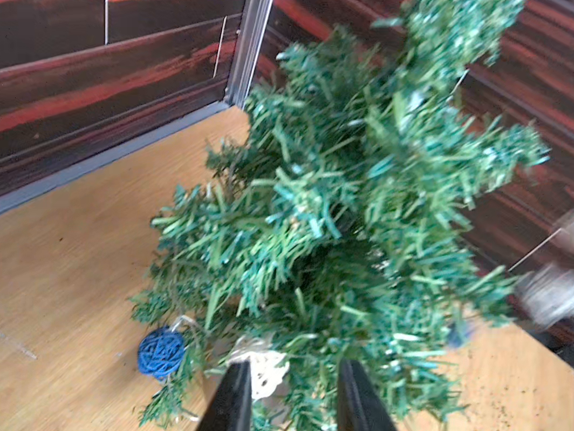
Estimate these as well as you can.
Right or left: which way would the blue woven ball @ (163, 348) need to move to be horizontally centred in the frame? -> Right.
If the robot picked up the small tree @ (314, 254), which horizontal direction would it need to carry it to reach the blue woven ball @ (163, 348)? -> Left.
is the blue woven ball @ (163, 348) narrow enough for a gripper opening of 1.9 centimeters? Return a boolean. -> False
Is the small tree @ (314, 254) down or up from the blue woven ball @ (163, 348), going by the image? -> Up.
